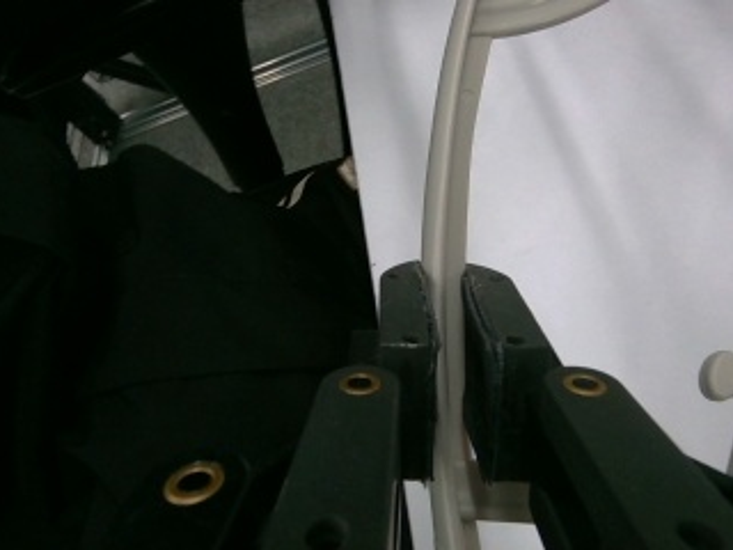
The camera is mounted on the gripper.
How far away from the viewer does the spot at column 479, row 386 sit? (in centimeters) 8
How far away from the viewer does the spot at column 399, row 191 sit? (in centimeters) 26
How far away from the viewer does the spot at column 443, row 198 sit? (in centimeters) 10
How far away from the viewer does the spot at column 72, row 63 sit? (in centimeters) 42
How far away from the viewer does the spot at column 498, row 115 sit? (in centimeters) 26
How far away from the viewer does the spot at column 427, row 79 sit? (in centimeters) 29
